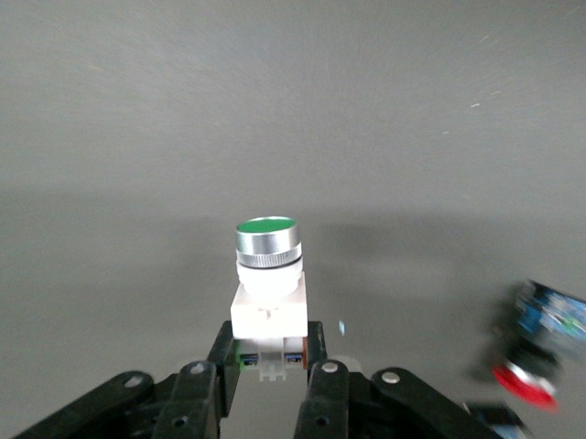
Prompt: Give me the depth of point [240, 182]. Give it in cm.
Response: 23.8 centimeters

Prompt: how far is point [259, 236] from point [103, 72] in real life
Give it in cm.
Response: 16.8 centimeters

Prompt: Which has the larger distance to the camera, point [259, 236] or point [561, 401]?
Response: point [561, 401]

